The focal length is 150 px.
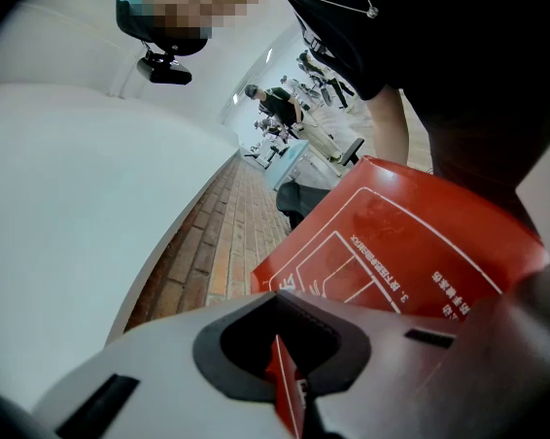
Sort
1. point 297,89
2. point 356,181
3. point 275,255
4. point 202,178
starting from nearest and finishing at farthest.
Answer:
1. point 356,181
2. point 275,255
3. point 202,178
4. point 297,89

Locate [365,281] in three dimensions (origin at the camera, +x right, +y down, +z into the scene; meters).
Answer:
(0.055, 0.038, 0.077)

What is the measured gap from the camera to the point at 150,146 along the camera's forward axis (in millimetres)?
468

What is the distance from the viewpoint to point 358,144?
3.124 ft

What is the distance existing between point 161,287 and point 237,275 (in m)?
0.233

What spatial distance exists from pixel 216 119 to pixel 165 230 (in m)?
3.242

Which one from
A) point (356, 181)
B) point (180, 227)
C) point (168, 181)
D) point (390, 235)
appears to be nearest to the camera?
point (390, 235)

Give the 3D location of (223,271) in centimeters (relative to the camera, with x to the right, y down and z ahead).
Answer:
(-16.4, 16.5, 43.1)

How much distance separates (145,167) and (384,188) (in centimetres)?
56.3

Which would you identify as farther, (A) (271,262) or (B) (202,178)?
(B) (202,178)

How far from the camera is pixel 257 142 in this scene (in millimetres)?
3372

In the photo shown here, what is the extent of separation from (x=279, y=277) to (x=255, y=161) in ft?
9.968

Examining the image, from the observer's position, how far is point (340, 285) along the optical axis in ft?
0.299

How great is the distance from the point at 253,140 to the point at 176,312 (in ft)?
12.543

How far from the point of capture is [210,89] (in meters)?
2.070

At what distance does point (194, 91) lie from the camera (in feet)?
6.485

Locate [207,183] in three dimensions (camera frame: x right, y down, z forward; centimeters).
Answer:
(-28.0, -15.1, 56.2)

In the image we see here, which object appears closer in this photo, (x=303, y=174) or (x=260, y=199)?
(x=260, y=199)

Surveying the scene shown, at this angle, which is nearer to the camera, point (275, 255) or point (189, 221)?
point (275, 255)

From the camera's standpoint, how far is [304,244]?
0.140 m

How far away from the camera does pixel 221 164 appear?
86.3 cm

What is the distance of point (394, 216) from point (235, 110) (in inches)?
161.76

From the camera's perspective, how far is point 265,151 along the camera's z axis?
2945mm
